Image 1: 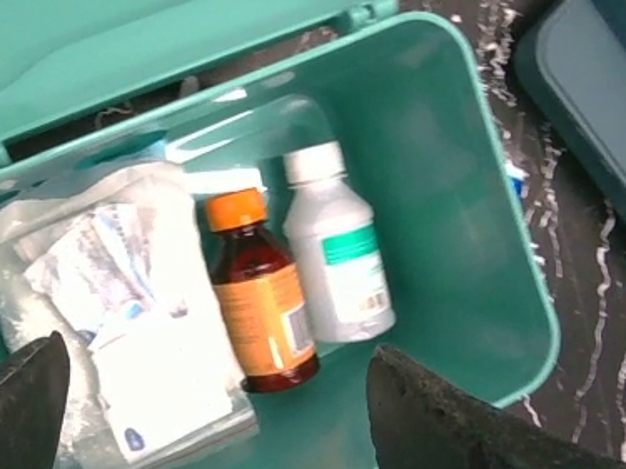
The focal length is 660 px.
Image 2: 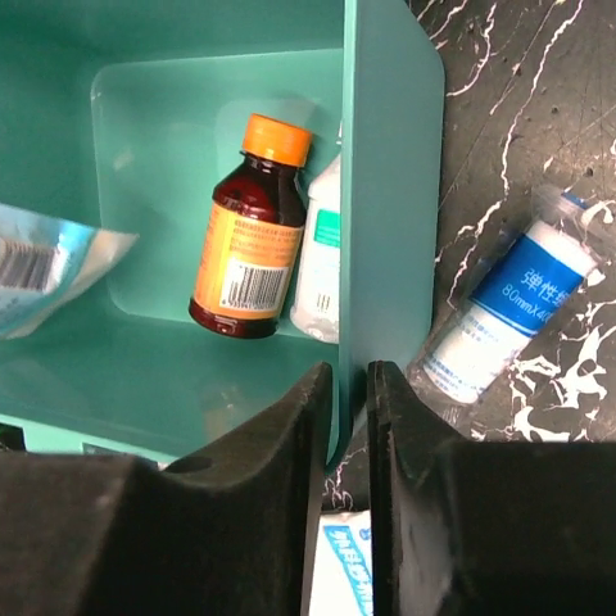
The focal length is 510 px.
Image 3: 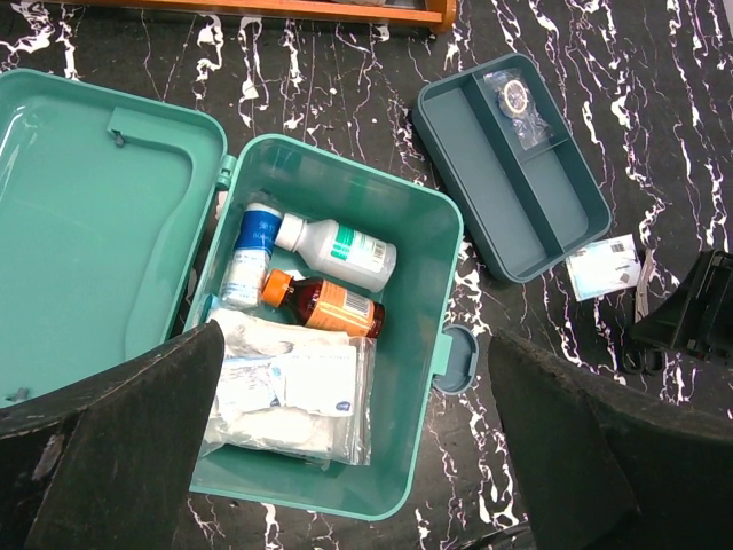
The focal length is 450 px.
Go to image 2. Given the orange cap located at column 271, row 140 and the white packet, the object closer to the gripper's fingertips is the orange cap.
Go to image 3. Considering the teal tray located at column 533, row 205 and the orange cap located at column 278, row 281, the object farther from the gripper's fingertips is the teal tray.
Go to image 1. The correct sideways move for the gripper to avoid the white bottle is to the left.
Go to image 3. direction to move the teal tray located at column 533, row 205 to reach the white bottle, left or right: left
